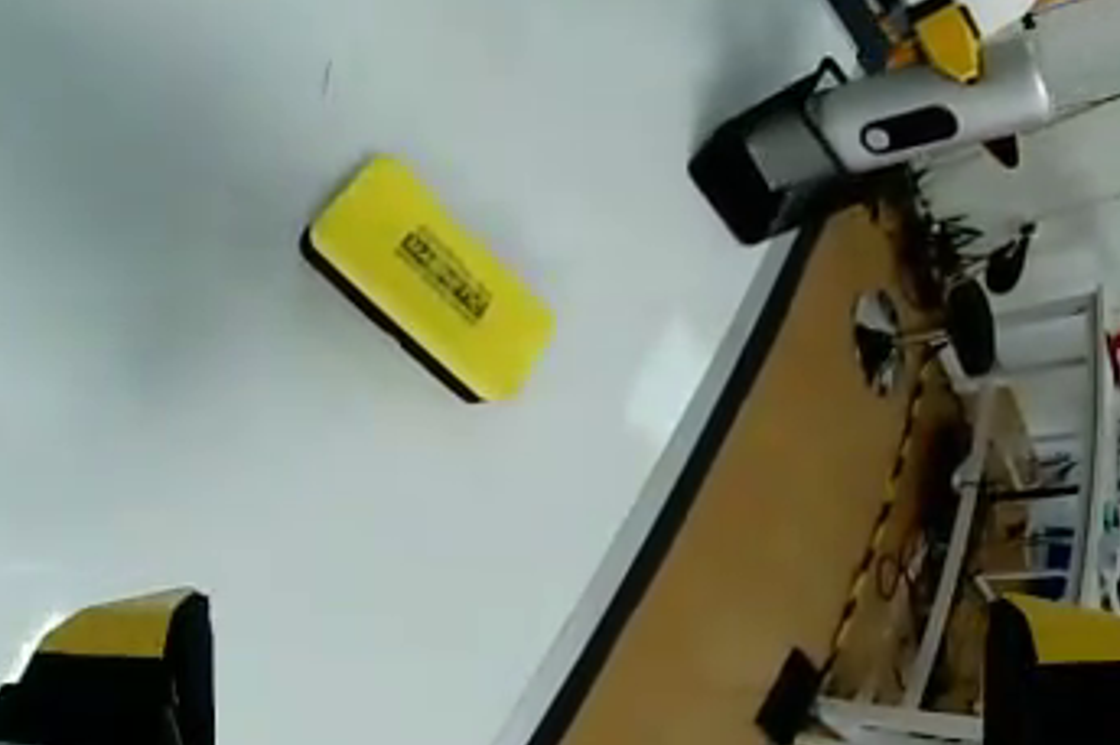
The longest visible dimension of the eraser is 0.11 m.
Relative to the camera, the eraser sits at a depth of 0.27 m.
